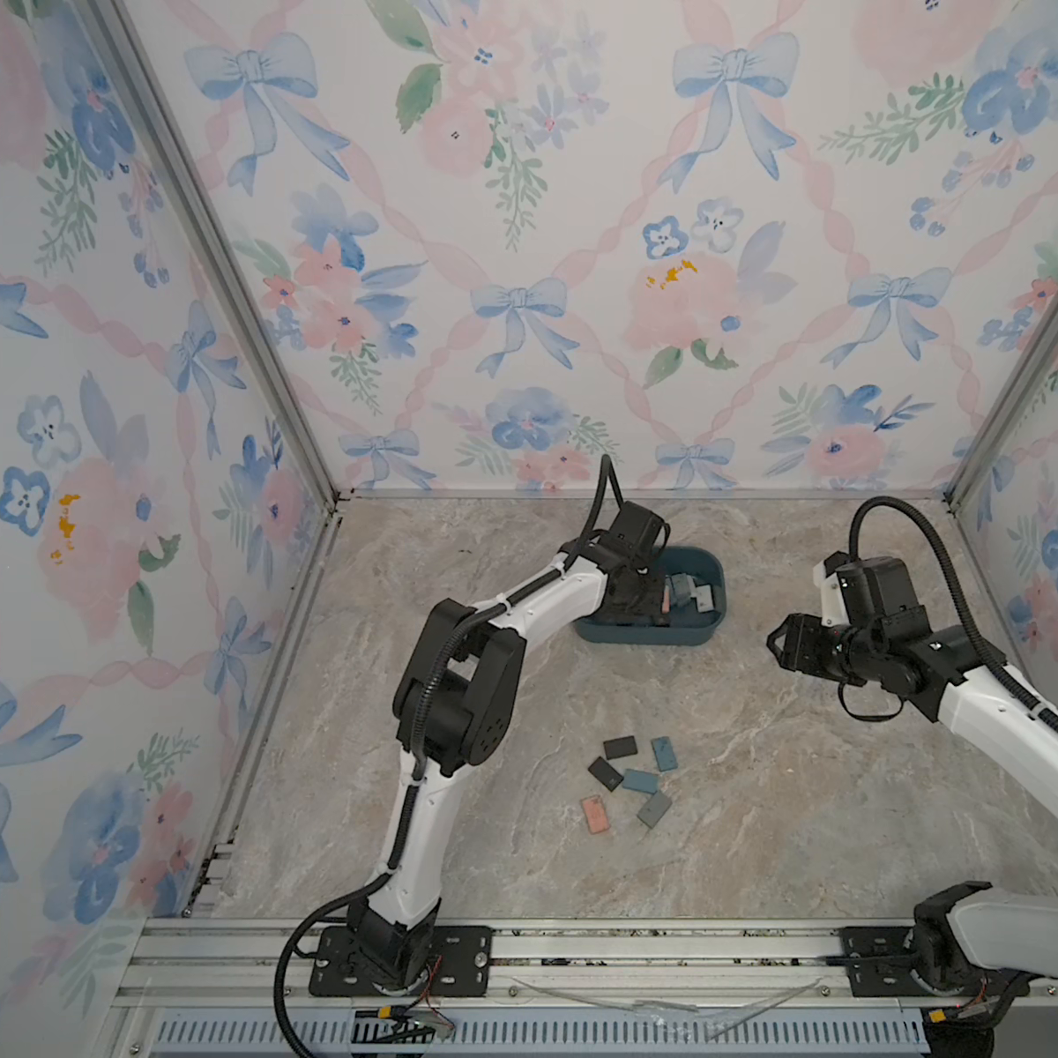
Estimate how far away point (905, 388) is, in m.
1.091
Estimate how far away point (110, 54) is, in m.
0.706
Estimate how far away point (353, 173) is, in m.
0.842
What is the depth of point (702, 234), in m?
0.904
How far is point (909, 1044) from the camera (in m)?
0.711
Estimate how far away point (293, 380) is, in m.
1.063
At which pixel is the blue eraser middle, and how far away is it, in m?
(663, 747), 0.916 m
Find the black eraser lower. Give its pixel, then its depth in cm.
(602, 769), 90.0 cm
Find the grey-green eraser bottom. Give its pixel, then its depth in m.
(653, 811), 0.860 m
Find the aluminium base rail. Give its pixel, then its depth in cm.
(560, 987), 74.3 cm
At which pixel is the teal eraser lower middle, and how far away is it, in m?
(650, 782), 0.895 m
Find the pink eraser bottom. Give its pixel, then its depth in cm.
(593, 813), 85.7 cm
